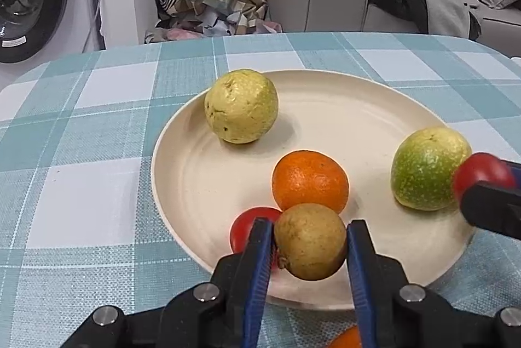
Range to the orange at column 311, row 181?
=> Around 16.9 centimeters.
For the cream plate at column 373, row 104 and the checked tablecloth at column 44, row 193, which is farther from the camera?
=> The cream plate is more distant.
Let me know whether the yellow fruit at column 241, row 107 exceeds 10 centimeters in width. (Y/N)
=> N
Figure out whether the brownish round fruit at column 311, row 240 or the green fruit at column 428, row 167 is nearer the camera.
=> The brownish round fruit.
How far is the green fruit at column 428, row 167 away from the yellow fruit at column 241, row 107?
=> Around 11.6 centimeters, point to point.
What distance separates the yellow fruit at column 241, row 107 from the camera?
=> The camera is 20.5 centimeters from the yellow fruit at column 241, row 107.
